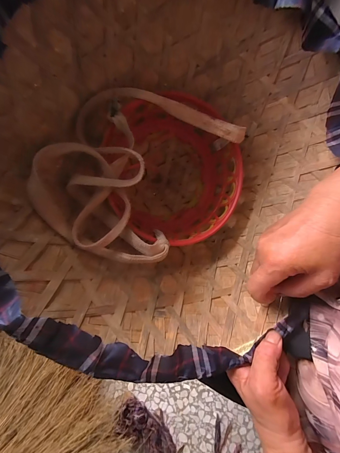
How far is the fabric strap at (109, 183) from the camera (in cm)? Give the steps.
Endpoints: (30, 173), (243, 173)
Physical size ≈ 23.7 cm
Apparent size = 243 − 30 = 213 px
Focal length ≈ 240 px
Depth = focal length × physical size / apparent size = 240 × 23.7 / 213 = 26.7 cm
